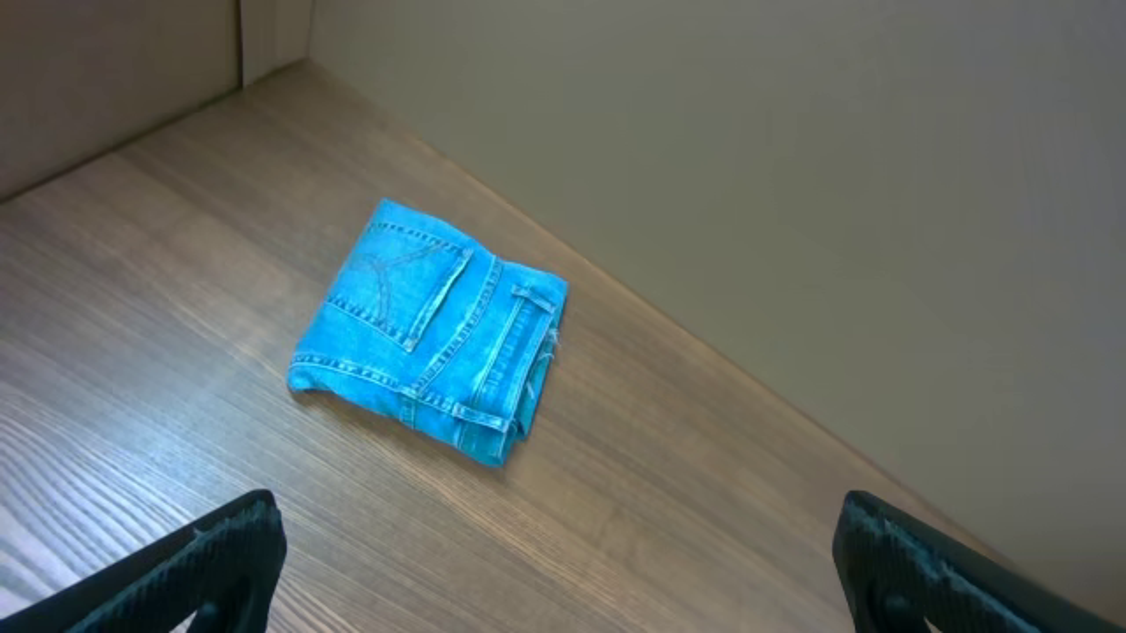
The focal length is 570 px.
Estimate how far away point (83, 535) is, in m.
0.408
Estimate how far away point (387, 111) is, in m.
0.756
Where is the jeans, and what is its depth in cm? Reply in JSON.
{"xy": [428, 343], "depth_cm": 54.0}
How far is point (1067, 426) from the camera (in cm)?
62.6
